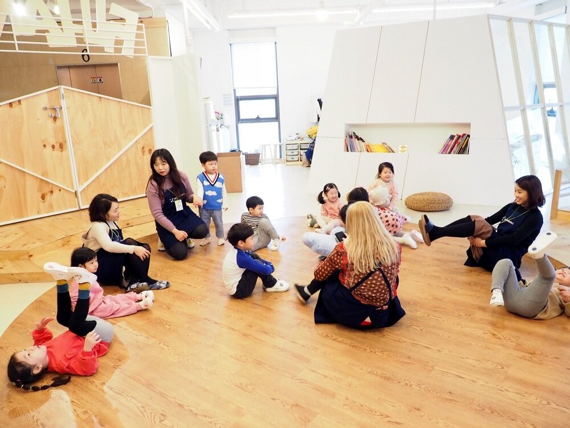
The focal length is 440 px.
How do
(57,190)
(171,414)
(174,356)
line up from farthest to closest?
(57,190), (174,356), (171,414)

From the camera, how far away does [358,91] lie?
21.6 feet

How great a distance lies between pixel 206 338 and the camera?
2852 mm

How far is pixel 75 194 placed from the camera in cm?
544

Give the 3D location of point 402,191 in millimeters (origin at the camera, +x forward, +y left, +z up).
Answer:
(6277, -1675, 320)

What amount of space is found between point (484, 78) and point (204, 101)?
438cm

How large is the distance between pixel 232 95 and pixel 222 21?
180 cm

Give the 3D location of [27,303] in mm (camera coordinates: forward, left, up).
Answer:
(3559, 2076, -724)

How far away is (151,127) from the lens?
19.9 feet

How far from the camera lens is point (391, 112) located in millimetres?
6324

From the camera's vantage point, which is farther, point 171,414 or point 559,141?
point 559,141

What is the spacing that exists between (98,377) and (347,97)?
5.38 metres

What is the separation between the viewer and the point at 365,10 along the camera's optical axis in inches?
355

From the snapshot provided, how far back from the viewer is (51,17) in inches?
198

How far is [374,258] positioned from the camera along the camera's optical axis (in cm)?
261

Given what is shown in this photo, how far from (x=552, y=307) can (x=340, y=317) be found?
1406mm

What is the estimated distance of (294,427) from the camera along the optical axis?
2.04 m

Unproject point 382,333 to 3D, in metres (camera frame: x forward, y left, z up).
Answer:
(2.85, -0.63, -0.77)

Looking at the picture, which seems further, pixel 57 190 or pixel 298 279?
pixel 57 190

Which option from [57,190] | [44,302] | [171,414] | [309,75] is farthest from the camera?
[309,75]

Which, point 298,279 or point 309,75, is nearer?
point 298,279

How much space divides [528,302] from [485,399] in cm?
96

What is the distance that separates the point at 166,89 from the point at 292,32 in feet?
19.4
